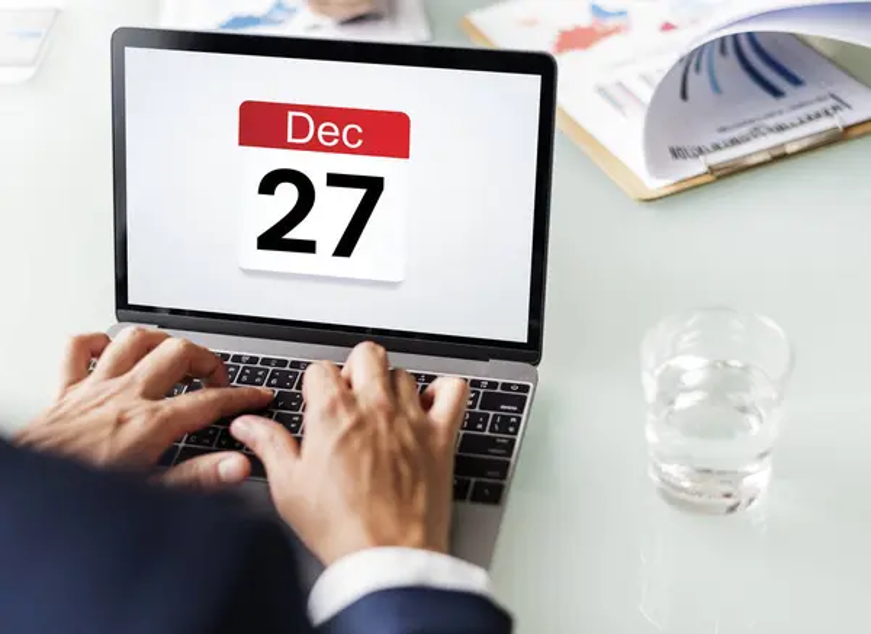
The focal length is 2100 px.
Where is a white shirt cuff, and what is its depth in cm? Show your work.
Position in the image: (391, 576)
Endpoints: (312, 589), (485, 570)
Size in the image = √((485 - 312)² + (589 - 570)²) = 174 px
True size ≈ 9.1 cm
Depth = focal length × true size / size in the image = 2100 × 9.1 / 174 = 109.8 cm
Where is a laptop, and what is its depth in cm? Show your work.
Position in the image: (341, 225)
Endpoints: (115, 68), (537, 360)
Size in the image = √((537 - 115)² + (360 - 68)²) = 513 px
True size ≈ 32.3 cm
Depth = focal length × true size / size in the image = 2100 × 32.3 / 513 = 132.2 cm
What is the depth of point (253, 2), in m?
1.653
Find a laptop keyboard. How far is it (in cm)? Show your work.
Position in the image: (288, 411)
Endpoints: (169, 396), (514, 437)
Size in the image = √((514 - 169)² + (437 - 396)²) = 347 px
True size ≈ 21.1 cm
Depth = focal length × true size / size in the image = 2100 × 21.1 / 347 = 127.7 cm
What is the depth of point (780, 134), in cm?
148.1
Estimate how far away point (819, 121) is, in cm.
148.9
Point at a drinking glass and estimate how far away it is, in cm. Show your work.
Position in the image: (713, 405)
Endpoints: (707, 511), (720, 308)
Size in the image = √((720 - 707)² + (511 - 308)²) = 203 px
True size ≈ 12.6 cm
Depth = focal length × true size / size in the image = 2100 × 12.6 / 203 = 130.3 cm
